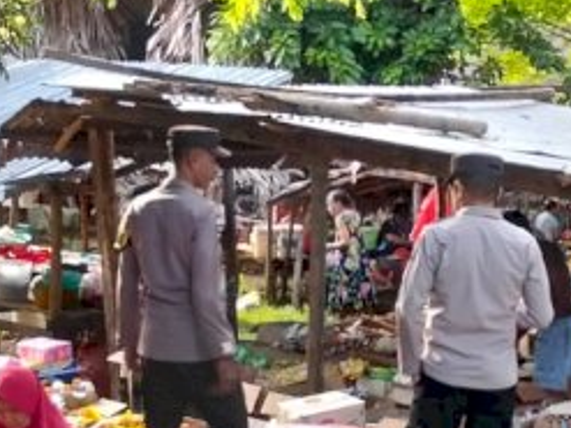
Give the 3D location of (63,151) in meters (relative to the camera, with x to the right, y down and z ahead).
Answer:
(-1.79, -0.50, 10.26)

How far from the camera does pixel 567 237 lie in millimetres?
18914

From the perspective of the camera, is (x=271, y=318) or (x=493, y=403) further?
(x=271, y=318)

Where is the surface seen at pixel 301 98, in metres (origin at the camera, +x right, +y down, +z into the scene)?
(0.12, -0.80, 8.72)

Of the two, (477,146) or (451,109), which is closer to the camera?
(477,146)

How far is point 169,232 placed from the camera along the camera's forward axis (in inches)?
228

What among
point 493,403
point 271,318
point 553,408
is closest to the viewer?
point 493,403

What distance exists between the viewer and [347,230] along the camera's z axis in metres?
15.9

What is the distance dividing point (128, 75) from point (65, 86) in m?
2.44

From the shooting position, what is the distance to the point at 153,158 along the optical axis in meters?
10.9

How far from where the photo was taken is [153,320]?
5871mm

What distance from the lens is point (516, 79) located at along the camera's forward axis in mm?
18366

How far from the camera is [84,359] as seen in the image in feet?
33.4

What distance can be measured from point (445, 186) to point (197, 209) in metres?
2.45

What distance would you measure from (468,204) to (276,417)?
9.74 feet

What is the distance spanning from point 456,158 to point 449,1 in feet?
37.9

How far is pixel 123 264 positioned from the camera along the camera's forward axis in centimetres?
618

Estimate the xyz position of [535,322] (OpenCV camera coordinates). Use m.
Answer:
(1.13, 0.49, 5.57)

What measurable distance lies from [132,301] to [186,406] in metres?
0.60

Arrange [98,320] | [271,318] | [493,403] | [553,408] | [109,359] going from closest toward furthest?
1. [493,403]
2. [553,408]
3. [109,359]
4. [98,320]
5. [271,318]

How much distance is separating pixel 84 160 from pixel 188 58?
20.7ft

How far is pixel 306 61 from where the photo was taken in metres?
16.7

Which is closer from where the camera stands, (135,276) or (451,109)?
(135,276)
